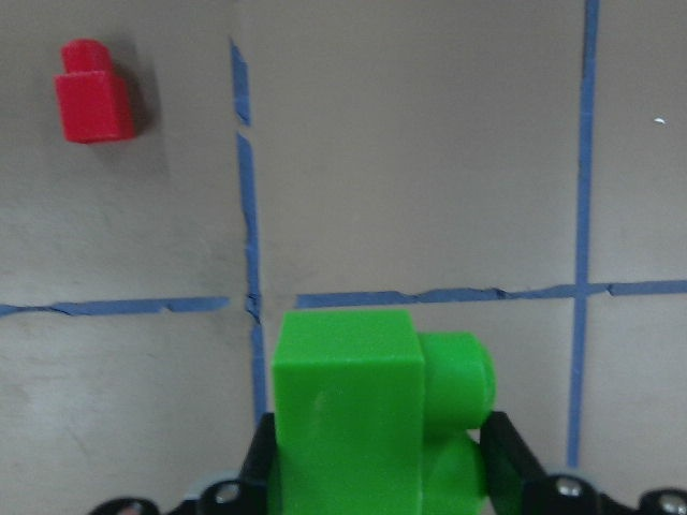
If the column index for the red block seen at (91, 93) were accidentally copied from the green block seen at (378, 399), would it be too small or too large, with columns numbered left to right?
Too large
Held up as a printed transparency and seen from its reverse side, which side of the red block seen at (91, 93) would the green block seen at (378, 399) be on, left or right?
Left
